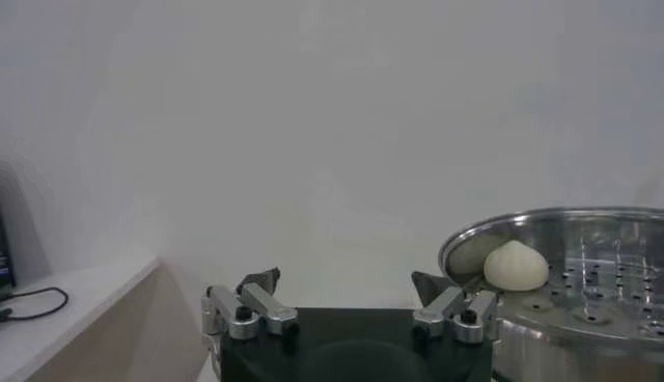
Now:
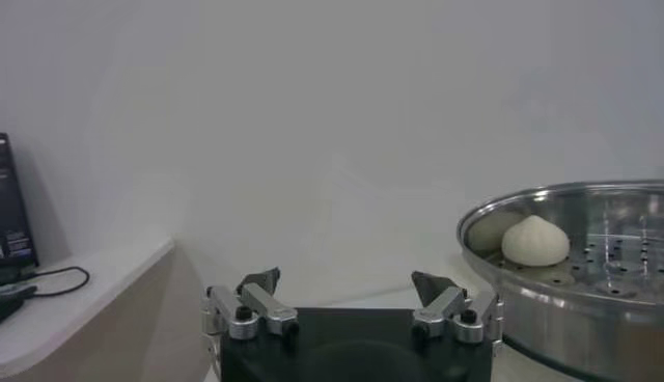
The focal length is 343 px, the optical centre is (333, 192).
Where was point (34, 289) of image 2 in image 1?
[10, 311]
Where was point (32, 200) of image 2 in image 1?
[12, 218]
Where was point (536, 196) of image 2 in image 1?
[517, 221]
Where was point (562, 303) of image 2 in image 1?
[539, 334]
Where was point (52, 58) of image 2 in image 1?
[39, 76]
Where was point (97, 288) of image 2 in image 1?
[77, 308]
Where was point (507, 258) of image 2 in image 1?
[489, 283]
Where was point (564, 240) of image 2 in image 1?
[544, 264]
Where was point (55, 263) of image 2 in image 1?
[33, 283]
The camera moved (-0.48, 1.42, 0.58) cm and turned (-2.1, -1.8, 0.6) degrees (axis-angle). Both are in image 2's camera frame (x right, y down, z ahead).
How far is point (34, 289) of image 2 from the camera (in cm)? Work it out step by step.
In image 1: (10, 311)
Lens distortion: small
Corrected for the turn = (10, 311) rotated by (2.1, 1.8, -0.6) degrees = (35, 297)
Parallax in y = 297 − 289 = 8 px, too small to triangulate
Depth ≈ 51.2 cm
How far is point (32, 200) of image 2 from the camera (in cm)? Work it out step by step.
In image 1: (12, 218)
Lens distortion: small
Corrected for the turn = (12, 218) rotated by (2.1, 1.8, -0.6) degrees = (33, 208)
Parallax in y = 208 − 200 = 8 px, too small to triangulate
Depth ≈ 65.6 cm
